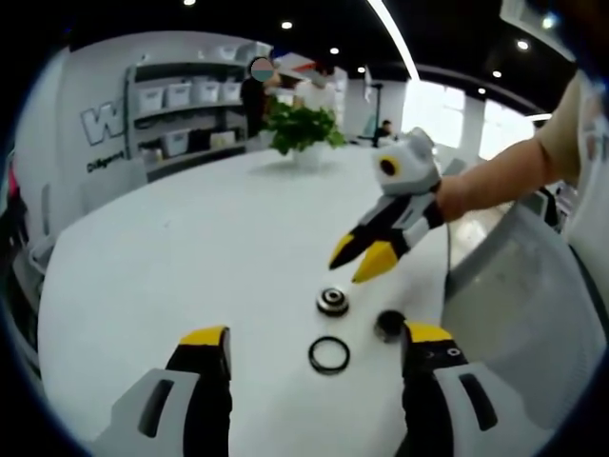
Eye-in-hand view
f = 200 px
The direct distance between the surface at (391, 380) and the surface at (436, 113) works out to 549.4 cm.
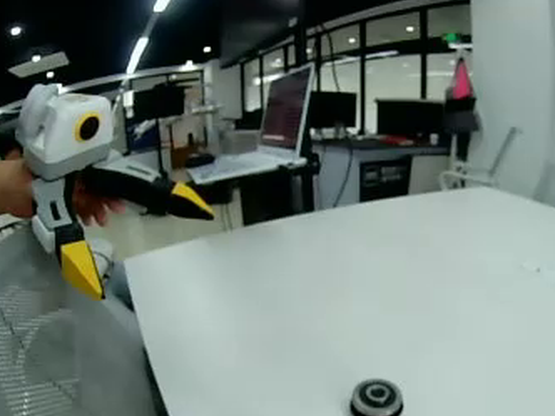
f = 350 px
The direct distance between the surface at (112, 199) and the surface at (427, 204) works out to 73.6 cm.
